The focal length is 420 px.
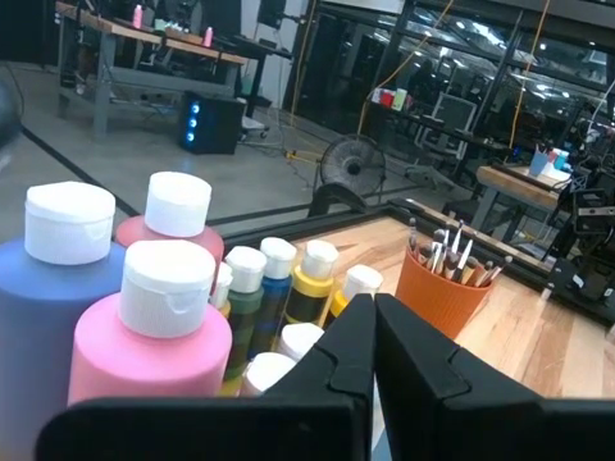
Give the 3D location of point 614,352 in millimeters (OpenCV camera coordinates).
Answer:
(418, 167, 526)

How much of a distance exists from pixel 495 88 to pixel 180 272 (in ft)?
13.71

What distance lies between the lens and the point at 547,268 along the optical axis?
72.6cm

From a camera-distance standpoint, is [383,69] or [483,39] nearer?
[483,39]

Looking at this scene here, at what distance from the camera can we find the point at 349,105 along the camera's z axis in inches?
180.43

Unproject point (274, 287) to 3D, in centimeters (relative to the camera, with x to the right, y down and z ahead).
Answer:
(-2.2, 3.9, 28.8)

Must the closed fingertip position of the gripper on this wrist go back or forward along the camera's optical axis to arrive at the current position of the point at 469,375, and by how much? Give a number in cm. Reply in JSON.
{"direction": "back", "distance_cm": 4.6}

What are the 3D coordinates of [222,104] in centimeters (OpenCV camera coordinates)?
(-68.5, -102.7, 345.4)

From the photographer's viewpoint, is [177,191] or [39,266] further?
[177,191]

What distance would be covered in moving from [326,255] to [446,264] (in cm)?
10.1

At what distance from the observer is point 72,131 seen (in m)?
3.11

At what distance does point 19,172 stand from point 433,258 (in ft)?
8.63

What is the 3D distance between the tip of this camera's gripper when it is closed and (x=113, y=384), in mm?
79

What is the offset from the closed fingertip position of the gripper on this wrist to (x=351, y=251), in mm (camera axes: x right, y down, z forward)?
(44, 10, 478)

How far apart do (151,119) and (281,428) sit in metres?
4.03

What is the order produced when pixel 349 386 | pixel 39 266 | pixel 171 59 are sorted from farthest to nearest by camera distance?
1. pixel 171 59
2. pixel 39 266
3. pixel 349 386

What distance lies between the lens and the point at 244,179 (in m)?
3.24

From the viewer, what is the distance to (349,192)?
72.1cm

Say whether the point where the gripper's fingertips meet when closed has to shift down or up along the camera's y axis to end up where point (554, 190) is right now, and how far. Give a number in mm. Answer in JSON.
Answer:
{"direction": "up", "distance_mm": 208}

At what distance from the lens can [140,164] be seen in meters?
2.92

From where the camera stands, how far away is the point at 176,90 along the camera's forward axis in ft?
10.93

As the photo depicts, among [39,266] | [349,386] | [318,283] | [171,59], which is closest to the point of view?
[349,386]

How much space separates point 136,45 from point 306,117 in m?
2.22

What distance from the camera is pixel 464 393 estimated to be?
0.06m

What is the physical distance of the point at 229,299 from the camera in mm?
266

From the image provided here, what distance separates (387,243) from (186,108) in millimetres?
3130

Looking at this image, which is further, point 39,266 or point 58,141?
point 58,141
